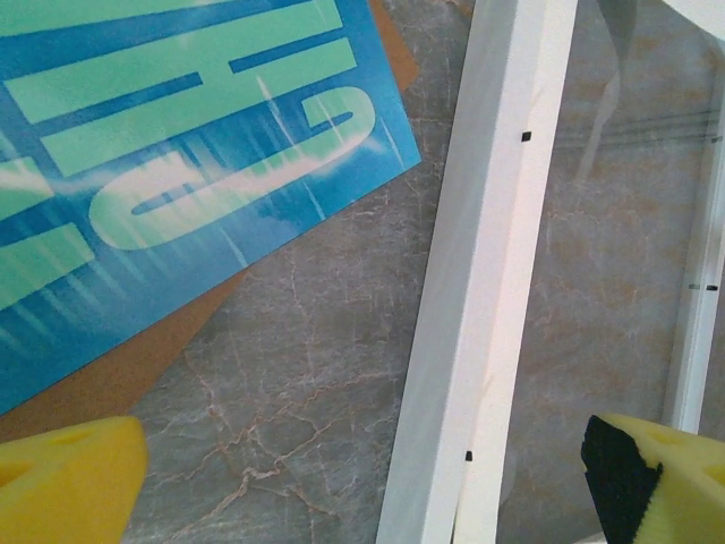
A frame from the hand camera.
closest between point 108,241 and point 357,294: point 108,241
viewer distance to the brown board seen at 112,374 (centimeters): 12.5
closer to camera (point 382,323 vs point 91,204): point 91,204
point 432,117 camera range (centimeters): 19.4
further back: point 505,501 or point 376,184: point 505,501
